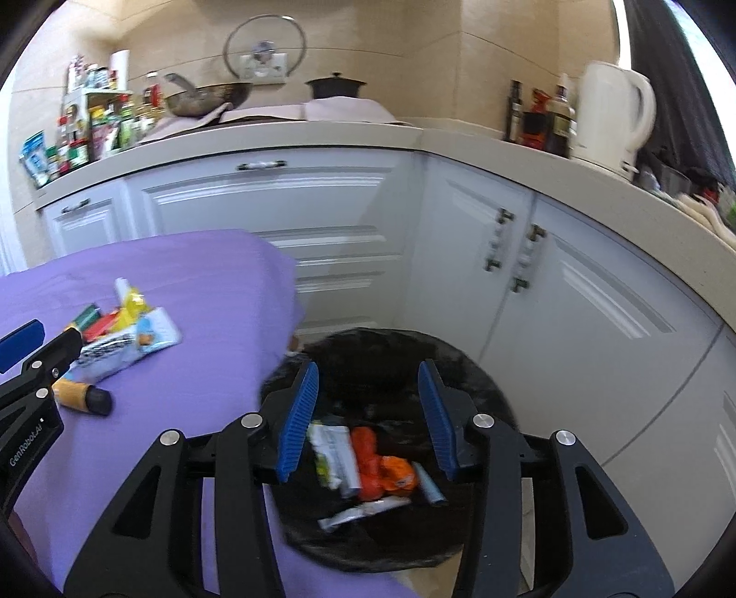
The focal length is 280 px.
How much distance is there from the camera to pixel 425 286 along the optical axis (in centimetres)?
77.5

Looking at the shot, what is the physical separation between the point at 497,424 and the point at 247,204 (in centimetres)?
70.6

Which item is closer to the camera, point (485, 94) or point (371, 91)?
point (485, 94)

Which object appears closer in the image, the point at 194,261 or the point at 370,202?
the point at 194,261

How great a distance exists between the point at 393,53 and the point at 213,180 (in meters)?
0.954

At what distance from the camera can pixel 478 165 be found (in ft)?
1.523

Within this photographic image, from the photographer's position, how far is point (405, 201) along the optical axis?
739mm

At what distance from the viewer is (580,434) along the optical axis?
295mm

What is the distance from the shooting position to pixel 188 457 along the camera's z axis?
0.060 m

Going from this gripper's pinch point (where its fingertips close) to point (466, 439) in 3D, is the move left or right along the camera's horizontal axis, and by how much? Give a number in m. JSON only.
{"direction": "right", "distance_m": 0.027}

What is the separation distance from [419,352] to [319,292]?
551 millimetres

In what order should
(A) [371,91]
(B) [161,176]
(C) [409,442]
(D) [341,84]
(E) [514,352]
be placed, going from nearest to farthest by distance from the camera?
(C) [409,442] < (E) [514,352] < (B) [161,176] < (D) [341,84] < (A) [371,91]

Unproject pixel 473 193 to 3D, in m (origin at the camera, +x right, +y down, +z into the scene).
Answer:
(0.213, -0.211, 0.522)

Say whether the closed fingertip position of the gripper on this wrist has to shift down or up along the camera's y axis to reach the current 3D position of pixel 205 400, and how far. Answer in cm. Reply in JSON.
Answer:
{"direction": "down", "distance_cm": 3.5}

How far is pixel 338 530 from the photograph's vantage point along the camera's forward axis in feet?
0.759

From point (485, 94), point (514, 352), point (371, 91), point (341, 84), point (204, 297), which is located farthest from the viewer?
point (371, 91)

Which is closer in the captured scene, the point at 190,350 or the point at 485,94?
the point at 190,350

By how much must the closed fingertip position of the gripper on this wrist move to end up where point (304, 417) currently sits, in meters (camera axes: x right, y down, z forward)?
(-0.024, 0.005, -0.038)

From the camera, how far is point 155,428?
5.31 inches

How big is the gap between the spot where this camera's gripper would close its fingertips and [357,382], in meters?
0.242

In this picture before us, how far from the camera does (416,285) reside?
83.1 centimetres

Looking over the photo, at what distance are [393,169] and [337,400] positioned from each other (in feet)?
1.887

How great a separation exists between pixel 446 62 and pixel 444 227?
22.27 inches

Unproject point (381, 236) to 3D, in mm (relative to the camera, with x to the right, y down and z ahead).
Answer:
(36, -171, 784)

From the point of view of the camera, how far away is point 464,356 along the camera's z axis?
1.033 ft

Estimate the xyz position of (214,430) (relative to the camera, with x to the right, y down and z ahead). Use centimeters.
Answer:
(-9.7, 8.4, 14.6)

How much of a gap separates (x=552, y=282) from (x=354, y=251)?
544 mm
